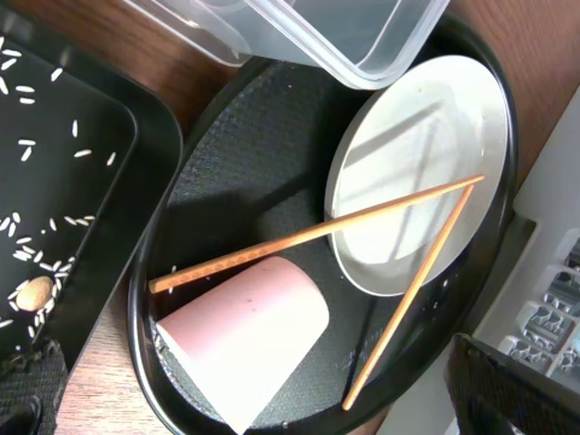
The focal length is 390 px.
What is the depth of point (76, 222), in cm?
19.9
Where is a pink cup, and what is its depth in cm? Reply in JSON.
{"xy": [239, 336], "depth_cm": 20.3}
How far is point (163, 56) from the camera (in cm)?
19.4
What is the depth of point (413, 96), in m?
0.280
